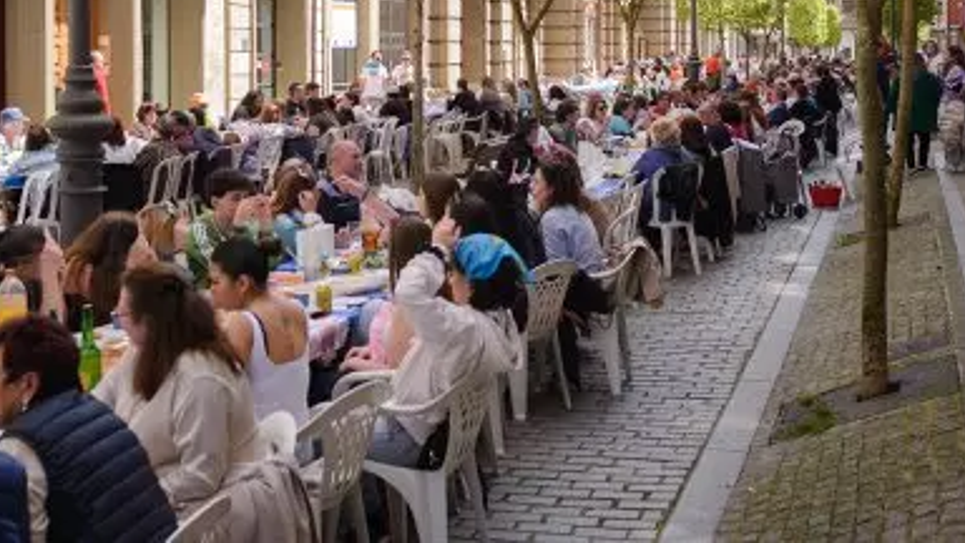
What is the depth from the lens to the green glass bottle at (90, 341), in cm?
596.1
